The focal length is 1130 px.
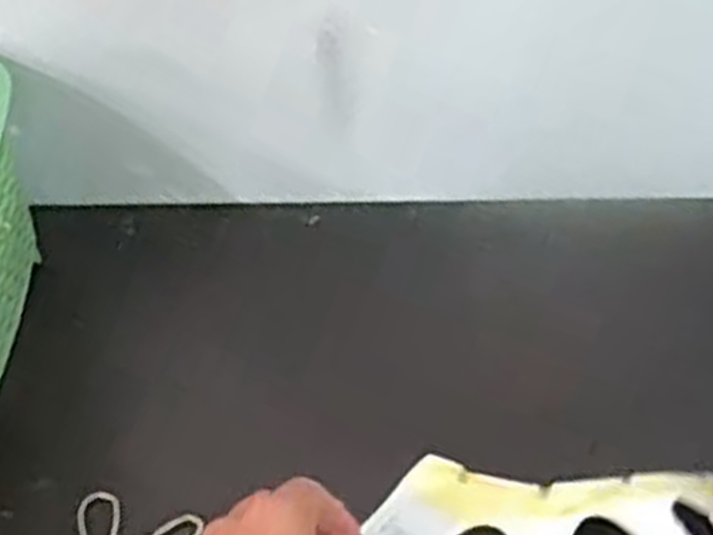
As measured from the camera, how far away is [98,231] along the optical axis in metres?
0.694

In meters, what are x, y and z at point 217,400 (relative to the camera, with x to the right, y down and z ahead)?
(-0.081, 0.078, 0.656)

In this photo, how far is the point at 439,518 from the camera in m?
0.510

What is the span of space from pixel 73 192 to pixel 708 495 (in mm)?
422

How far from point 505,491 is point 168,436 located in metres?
0.204

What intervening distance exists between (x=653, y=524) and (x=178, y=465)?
26.0 centimetres

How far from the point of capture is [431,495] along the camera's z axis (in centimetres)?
51.9

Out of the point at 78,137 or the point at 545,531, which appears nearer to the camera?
the point at 545,531

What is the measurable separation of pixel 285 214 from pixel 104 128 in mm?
122

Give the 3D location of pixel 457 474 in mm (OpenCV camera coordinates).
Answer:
(47, 97, 525)

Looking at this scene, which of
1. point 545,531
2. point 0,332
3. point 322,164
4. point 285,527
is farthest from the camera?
point 322,164

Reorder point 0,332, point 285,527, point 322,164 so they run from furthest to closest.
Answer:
point 322,164 > point 0,332 > point 285,527

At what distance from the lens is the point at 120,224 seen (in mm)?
702

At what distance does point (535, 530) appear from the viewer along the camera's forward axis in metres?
0.497

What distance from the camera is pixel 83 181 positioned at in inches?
27.82

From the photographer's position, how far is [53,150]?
701 mm

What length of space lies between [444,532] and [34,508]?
0.200 m

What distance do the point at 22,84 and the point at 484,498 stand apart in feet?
1.243

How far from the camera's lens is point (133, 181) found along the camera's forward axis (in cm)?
70.7

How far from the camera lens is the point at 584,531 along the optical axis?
1.611 ft

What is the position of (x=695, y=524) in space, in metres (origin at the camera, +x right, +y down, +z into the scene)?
(0.145, 0.110, 0.479)

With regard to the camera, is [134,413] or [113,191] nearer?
[134,413]

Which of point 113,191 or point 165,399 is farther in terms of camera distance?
point 113,191
